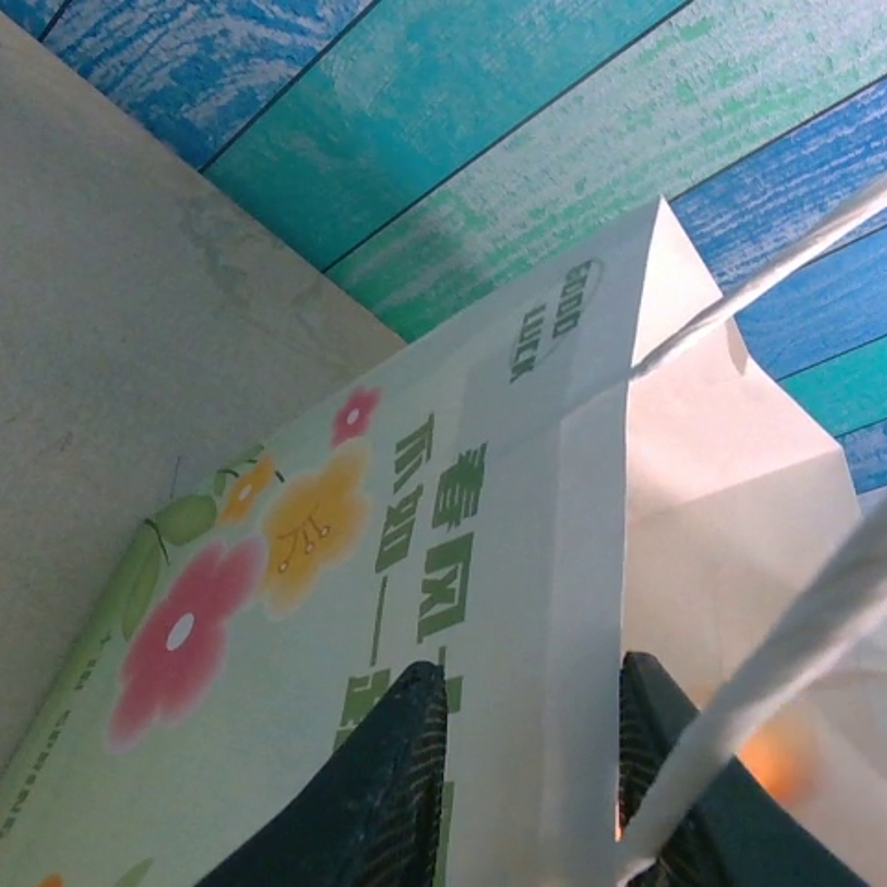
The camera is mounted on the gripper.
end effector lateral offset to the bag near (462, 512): 0.5 inches left
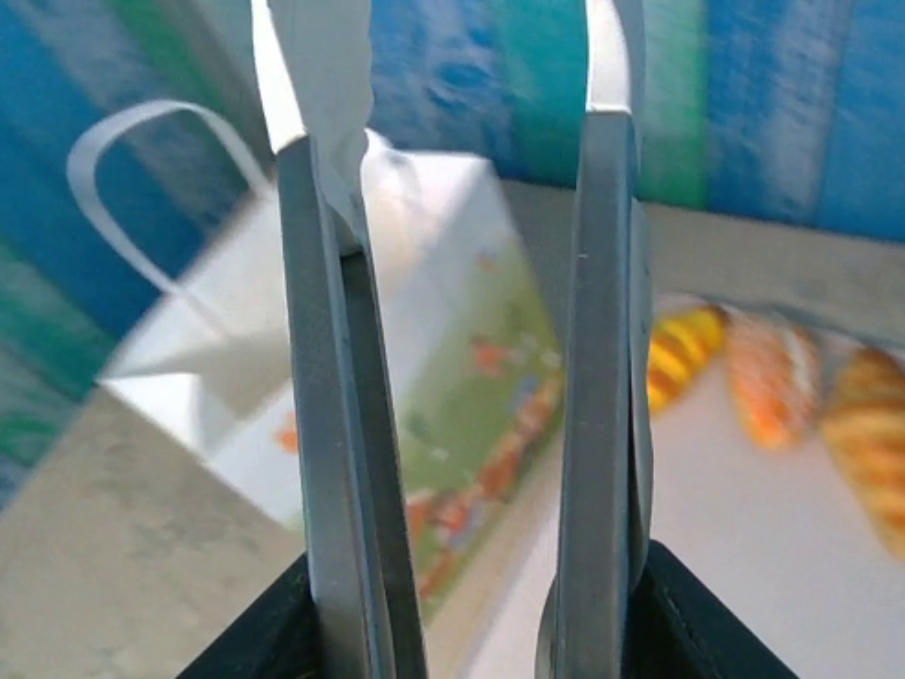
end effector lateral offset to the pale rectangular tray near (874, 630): 9.5 inches right
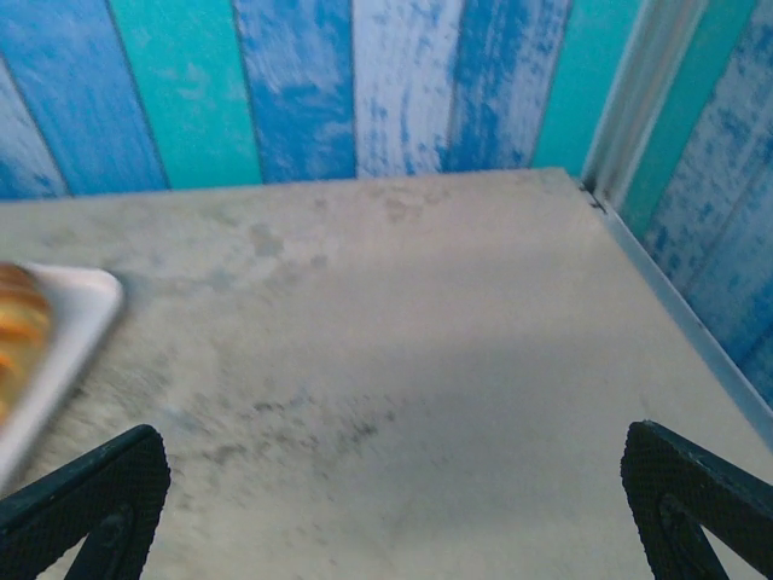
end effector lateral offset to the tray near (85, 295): 9.2 inches left
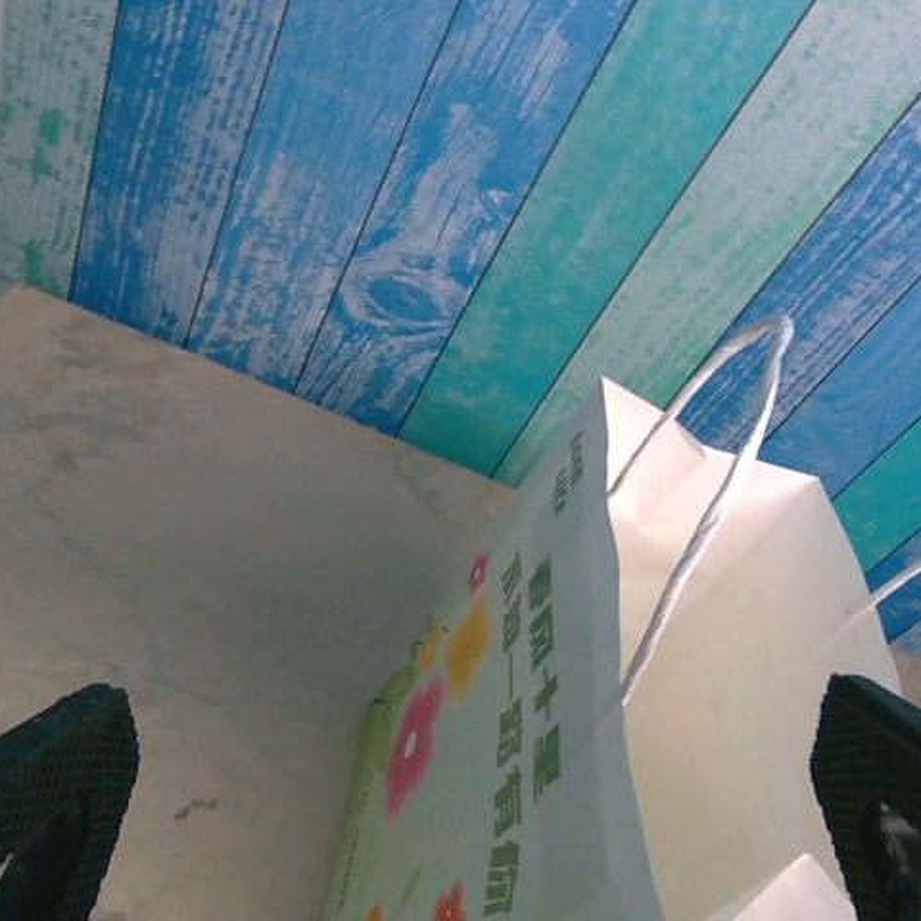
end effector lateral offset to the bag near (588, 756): 1.2 inches right
